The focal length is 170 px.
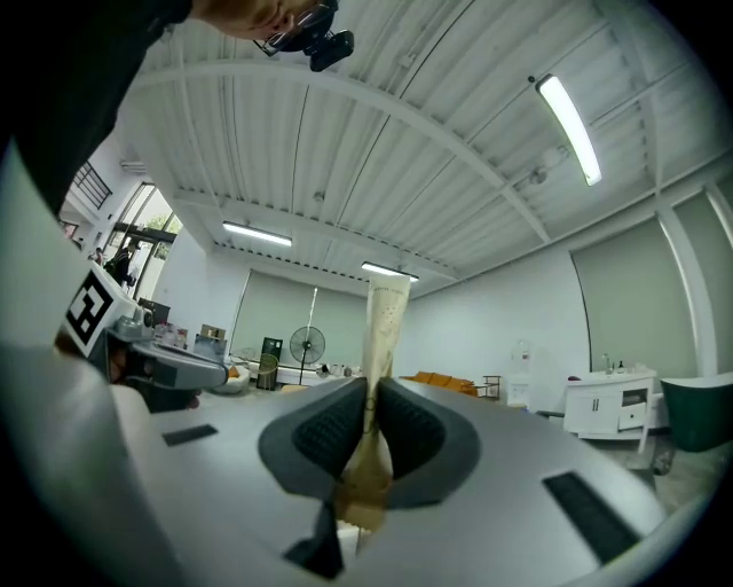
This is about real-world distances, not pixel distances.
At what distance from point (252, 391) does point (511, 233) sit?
5.46m

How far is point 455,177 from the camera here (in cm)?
162.6

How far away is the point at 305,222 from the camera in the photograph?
2.57 meters

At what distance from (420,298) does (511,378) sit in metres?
3.32

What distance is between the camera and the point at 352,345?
15.370 ft

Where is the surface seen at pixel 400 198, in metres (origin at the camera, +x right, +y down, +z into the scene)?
(0.368, -1.212, 2.067)

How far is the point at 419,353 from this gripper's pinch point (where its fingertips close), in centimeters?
483.0

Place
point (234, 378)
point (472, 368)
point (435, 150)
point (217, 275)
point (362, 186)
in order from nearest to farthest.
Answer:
point (435, 150)
point (362, 186)
point (234, 378)
point (472, 368)
point (217, 275)

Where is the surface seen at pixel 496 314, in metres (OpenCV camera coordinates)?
(2.342, 0.420, 2.831)

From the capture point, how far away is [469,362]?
3.09 meters

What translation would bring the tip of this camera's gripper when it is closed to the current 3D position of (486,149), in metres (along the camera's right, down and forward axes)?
(1.141, -1.470, 1.126)

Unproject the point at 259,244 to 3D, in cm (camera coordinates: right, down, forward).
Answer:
(-254.4, -107.8, 344.0)

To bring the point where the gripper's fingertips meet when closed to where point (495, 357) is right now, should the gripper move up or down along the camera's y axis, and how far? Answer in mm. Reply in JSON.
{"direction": "down", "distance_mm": 1114}

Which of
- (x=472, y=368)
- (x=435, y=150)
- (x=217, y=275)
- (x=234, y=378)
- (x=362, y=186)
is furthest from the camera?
(x=217, y=275)

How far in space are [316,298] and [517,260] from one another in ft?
15.62

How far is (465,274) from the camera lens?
11.459ft

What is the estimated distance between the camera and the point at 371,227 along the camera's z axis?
8.790 feet

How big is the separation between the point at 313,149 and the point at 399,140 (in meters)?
0.91

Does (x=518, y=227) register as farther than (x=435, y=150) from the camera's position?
Yes

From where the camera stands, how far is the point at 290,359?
3.94 m

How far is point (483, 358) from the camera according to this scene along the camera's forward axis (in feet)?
9.27

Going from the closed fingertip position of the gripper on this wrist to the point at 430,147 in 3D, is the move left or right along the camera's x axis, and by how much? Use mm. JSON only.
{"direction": "right", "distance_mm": 578}

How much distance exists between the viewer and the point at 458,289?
3.83 meters

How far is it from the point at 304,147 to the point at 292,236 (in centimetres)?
189.5

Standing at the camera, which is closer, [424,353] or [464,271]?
[464,271]

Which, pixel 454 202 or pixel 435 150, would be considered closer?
pixel 435 150

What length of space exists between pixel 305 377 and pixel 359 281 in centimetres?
290.0
